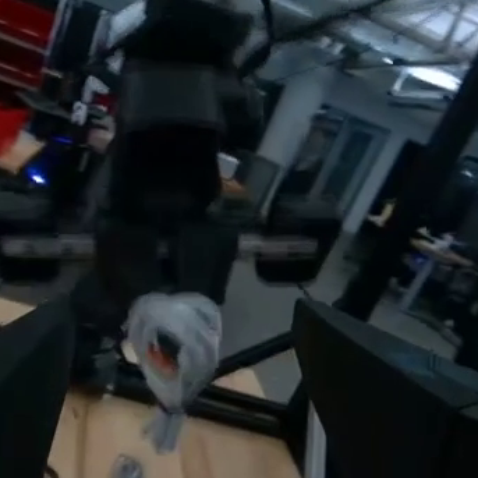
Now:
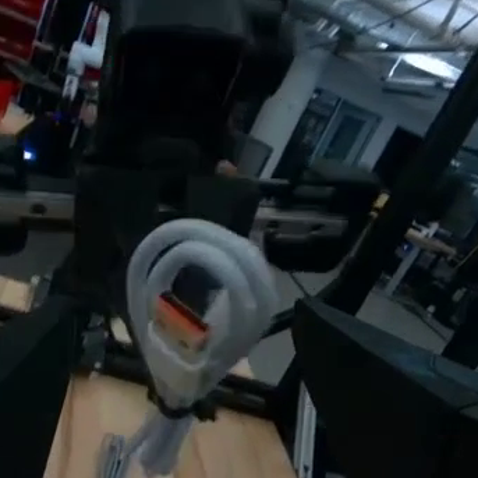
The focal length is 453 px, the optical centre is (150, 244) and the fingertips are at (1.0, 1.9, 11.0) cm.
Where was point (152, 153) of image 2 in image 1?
[153, 207]
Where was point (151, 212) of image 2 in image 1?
[152, 251]
